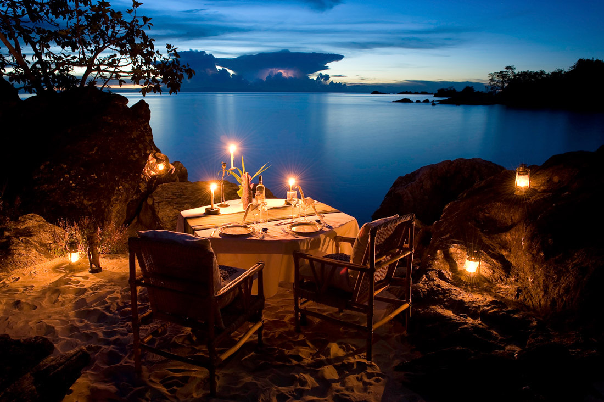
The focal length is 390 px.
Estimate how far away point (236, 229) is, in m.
3.20
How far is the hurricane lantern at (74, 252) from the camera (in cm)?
424.2
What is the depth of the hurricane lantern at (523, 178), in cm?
377.7
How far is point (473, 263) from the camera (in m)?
3.42
